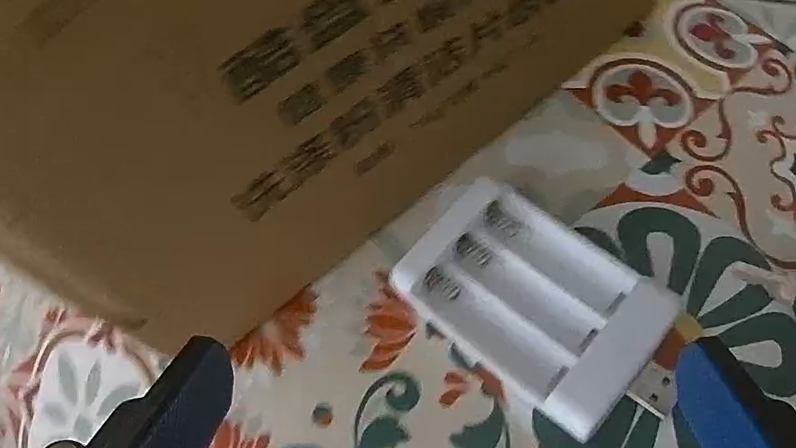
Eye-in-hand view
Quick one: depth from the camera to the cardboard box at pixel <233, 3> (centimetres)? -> approx. 9.3 cm
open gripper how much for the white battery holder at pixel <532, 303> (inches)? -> approx. 1.9 in
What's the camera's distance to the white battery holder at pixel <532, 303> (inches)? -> approx. 6.2 in
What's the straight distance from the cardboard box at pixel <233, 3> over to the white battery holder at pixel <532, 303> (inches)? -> approx. 4.4 in
